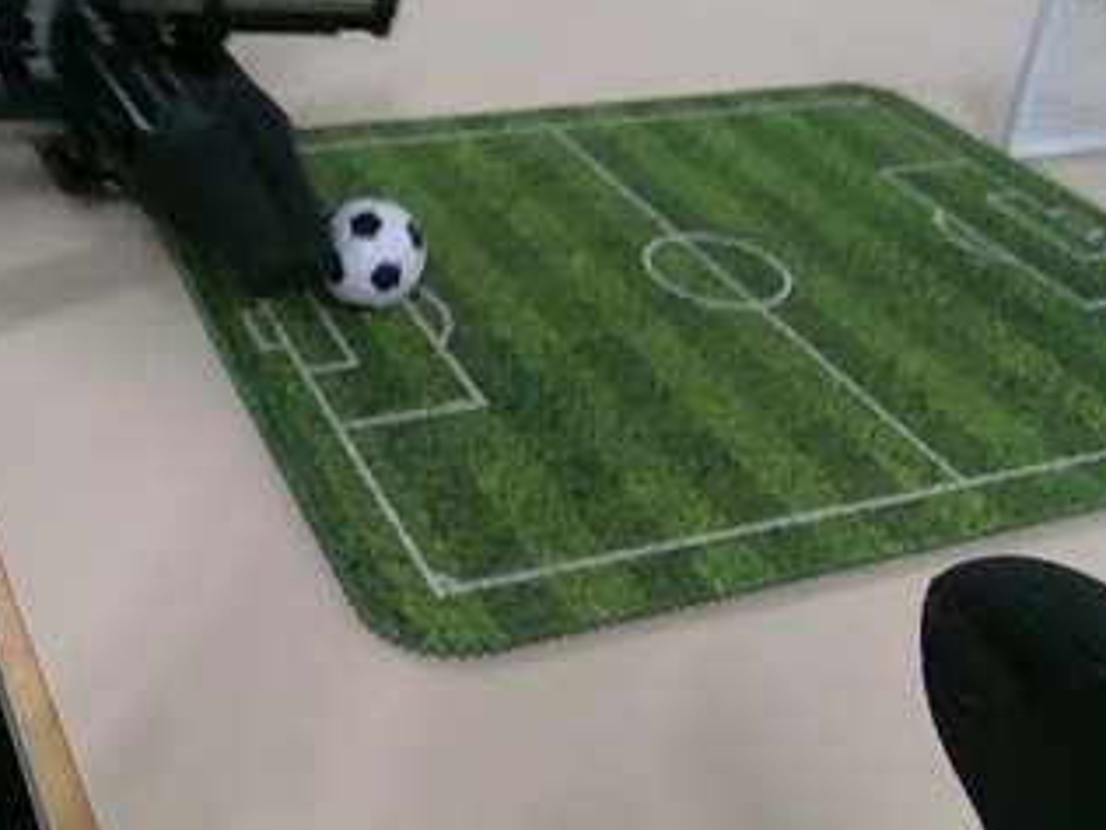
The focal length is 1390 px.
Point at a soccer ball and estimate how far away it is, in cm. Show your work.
Pixel: (376, 239)
Opposite edges: (374, 307), (380, 202)
Span in pixels = √((380 - 374)² + (307 - 202)²) = 105 px
Actual span ≈ 2.1 cm
Depth = focal length · actual span / span in pixels = 1390 · 2.1 / 105 = 27.8 cm
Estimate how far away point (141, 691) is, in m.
0.200
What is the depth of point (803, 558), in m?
0.229
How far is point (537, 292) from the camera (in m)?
0.300
